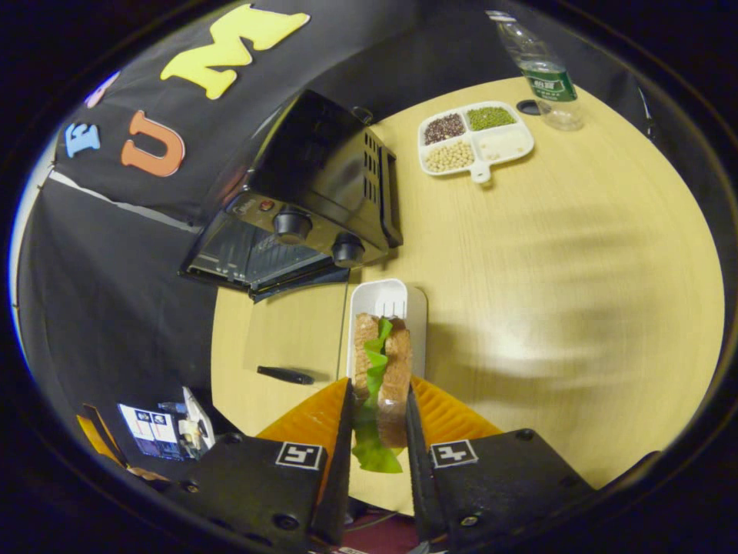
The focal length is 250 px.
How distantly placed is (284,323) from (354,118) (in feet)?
1.326

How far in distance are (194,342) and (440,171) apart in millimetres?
1364

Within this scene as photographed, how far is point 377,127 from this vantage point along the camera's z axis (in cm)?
43.4

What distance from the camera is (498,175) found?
0.772 feet

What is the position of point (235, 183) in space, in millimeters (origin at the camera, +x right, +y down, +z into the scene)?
(-120, -95, 184)

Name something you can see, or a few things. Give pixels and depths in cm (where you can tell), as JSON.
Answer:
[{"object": "white rectangular plastic tray", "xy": [388, 304], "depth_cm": 27.3}, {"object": "round light-wood table", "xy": [573, 269], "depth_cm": 16.4}, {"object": "black handle", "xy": [284, 375], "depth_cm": 32.0}, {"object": "green label", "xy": [538, 69]}]

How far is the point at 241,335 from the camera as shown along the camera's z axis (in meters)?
0.566

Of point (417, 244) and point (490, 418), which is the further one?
point (417, 244)

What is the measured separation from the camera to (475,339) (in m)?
0.209

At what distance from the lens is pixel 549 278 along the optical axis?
17.8cm

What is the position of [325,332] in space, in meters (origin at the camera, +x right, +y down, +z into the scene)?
(-0.062, 0.089, 0.342)

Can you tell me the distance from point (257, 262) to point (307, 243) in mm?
274

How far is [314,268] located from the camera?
0.350 m

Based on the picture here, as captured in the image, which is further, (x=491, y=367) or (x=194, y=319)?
(x=194, y=319)

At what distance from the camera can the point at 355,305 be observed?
0.889ft

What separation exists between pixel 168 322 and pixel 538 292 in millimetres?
1425

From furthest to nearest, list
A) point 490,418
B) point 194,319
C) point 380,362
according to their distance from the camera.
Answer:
point 194,319
point 490,418
point 380,362

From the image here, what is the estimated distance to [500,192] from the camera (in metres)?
0.231
